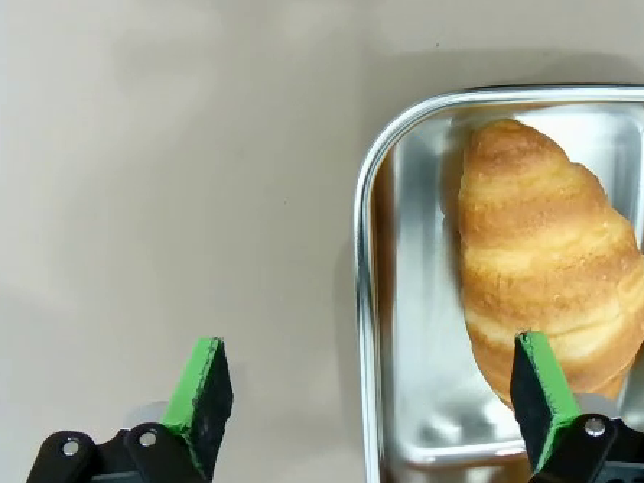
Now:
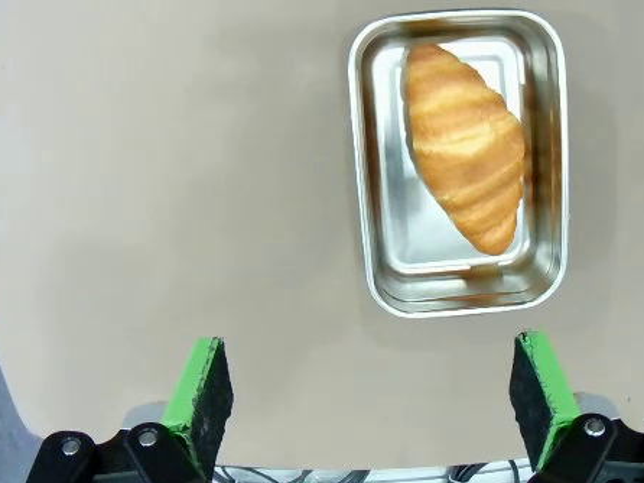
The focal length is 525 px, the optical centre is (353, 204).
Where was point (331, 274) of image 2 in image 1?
[309, 456]
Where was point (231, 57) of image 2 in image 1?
[122, 122]
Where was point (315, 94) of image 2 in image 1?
[281, 199]
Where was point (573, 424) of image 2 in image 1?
on the gripper
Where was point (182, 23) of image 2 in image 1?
[36, 56]
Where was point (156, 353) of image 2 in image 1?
out of view
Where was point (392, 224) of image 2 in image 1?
[408, 401]
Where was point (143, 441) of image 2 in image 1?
on the gripper
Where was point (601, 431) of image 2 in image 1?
on the gripper
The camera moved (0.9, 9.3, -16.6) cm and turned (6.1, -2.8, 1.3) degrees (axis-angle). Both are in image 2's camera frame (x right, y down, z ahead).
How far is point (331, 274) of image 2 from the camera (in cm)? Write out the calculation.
Same point in image 1: (309, 456)
Lens distortion: too large to triangulate
Estimated depth: about 38.2 cm
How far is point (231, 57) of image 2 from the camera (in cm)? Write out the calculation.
Same point in image 1: (122, 122)
Lens distortion: too large to triangulate
Estimated depth: about 34.8 cm
